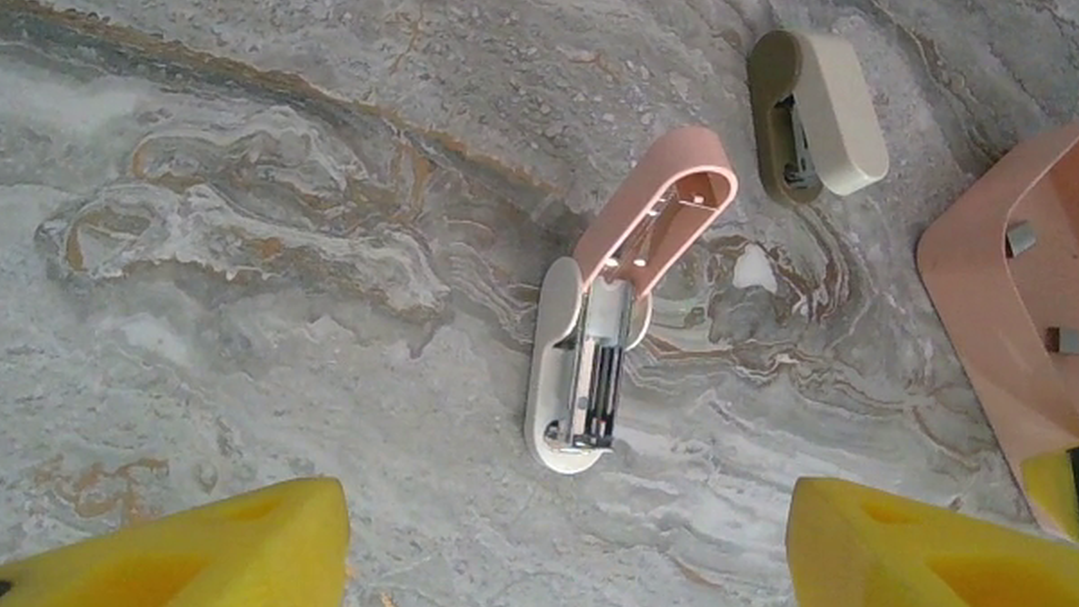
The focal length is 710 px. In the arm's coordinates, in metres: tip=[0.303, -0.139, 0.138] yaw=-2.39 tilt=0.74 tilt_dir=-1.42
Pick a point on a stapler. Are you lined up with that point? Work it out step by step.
Stapler: pixel (604, 333)
Where the gripper would land if lowered vertically: (371, 428)
Offset right in the image ≈ 0.066 m
Offset up in the image ≈ 0.028 m
Image right, in the arm's axes = (cos(yaw), sin(yaw)) = (cos(-2.39), sin(-2.39)) = (-0.731, -0.683)
Image up, in the arm's axes = (-sin(yaw), cos(yaw)) = (0.683, -0.731)
Move = offset right × image right + offset up × image up = 0.066 × (-0.731, -0.683) + 0.028 × (0.683, -0.731) = (-0.029, -0.066) m
Target = tip + move = (0.303, -0.139) + (-0.029, -0.066) = (0.274, -0.205) m
Length of the move = √((-0.029)² + (-0.066)²) = 0.072 m
Lined up (within 0.02 m)? 0.072 ≥ 0.02, so no
